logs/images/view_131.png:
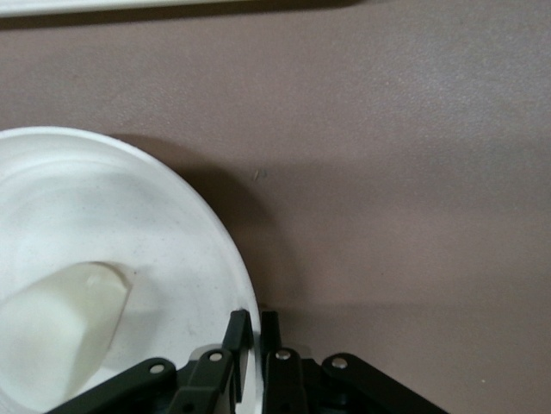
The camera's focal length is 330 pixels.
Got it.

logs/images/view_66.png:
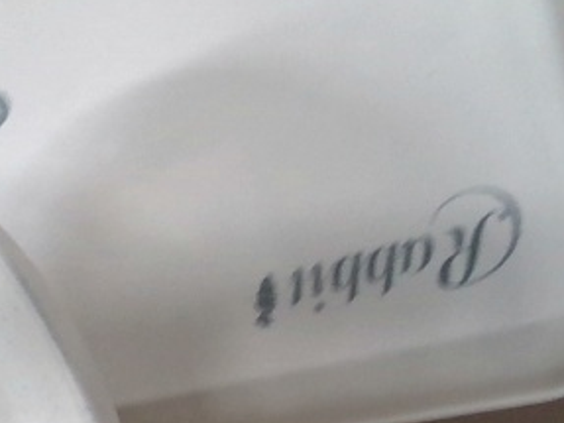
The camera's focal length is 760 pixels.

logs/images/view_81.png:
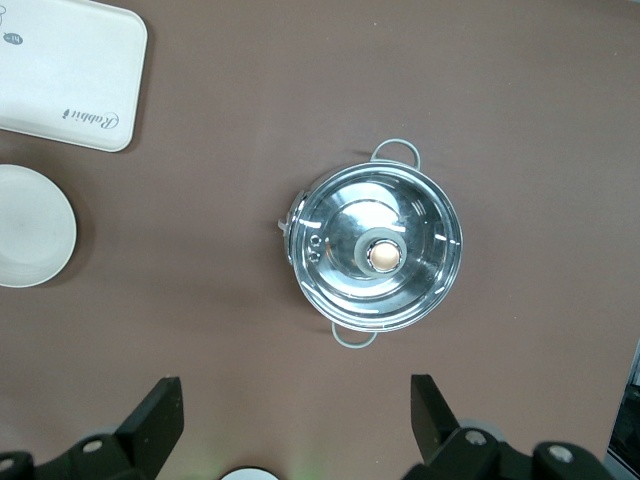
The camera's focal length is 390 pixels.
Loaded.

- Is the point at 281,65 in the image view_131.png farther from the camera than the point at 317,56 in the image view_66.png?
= No.
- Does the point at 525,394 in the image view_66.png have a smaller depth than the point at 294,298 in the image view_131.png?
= No.
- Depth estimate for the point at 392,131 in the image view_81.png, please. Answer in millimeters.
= 653
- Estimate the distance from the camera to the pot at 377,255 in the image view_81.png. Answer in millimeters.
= 494
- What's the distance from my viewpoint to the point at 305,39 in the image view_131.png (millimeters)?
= 140
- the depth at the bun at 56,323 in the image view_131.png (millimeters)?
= 148
